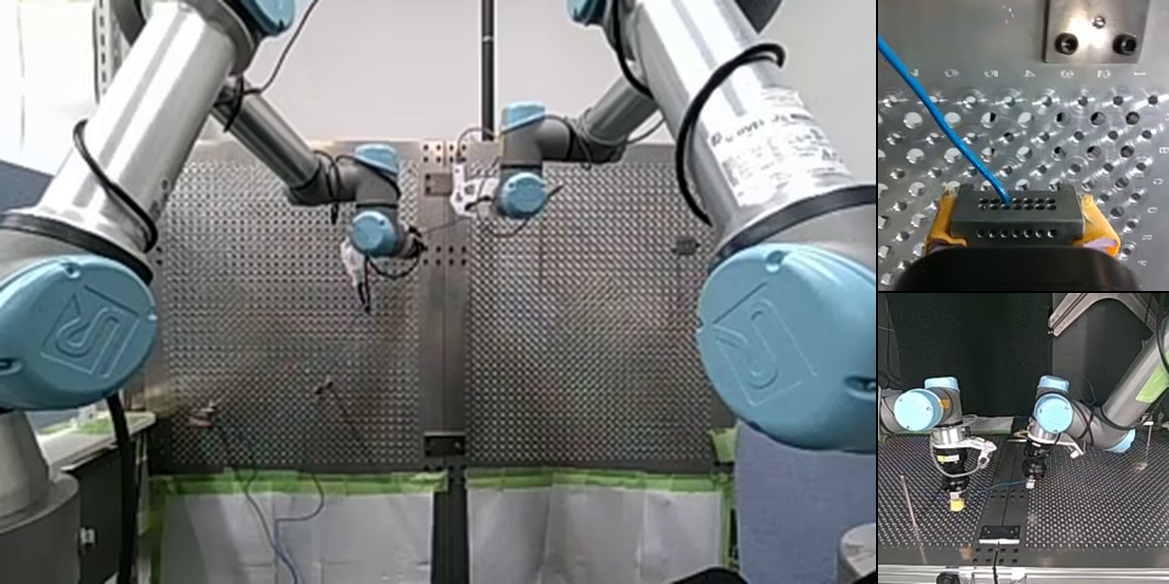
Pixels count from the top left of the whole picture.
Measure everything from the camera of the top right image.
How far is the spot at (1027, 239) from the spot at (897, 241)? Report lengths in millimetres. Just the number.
129

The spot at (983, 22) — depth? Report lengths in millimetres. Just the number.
179

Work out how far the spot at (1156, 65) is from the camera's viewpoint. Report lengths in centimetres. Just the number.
20.1

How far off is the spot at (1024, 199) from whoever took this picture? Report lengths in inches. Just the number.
4.6

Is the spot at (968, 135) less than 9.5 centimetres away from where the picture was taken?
No

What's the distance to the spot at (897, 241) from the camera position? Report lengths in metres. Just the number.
0.212

